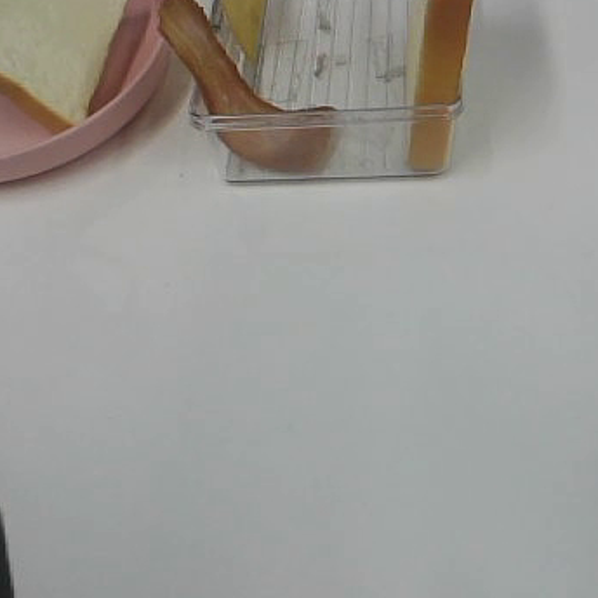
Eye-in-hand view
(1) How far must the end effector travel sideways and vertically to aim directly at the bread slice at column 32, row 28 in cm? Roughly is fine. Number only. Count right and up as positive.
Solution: (-15, 5)
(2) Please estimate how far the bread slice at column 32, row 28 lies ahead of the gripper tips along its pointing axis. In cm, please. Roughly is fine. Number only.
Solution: 40
